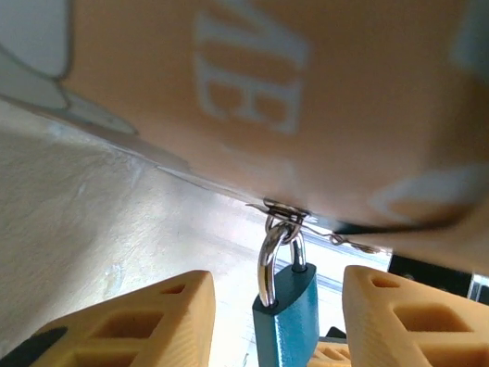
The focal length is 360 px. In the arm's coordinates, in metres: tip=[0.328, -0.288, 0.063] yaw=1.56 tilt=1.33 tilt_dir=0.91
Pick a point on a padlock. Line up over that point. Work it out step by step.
Padlock: pixel (289, 316)
Going straight down, the gripper lands at: (275, 283)
Gap right in the picture ~ -0.007 m (as if seen from straight overhead; perspective puts the point's pixel right of the landing spot)
Gap up in the picture ~ -0.001 m
Picture right, in the arm's axes = (cos(yaw), sin(yaw)) = (cos(1.56), sin(1.56)) = (0.011, 1.000)
Picture up, in the arm's axes = (-sin(yaw), cos(yaw)) = (-1.000, 0.011)
Move = gap right * picture right + gap up * picture up = -0.007 * (0.011, 1.000) + (-0.001) * (-1.000, 0.011) = (0.001, -0.007) m
New position = tip + move = (0.328, -0.288) + (0.001, -0.007) = (0.329, -0.295) m
Distance to move = sqrt(0.001**2 + (-0.007)**2) = 0.007 m
Lined up to begin with (within 0.02 m)? 0.007 < 0.02, so yes
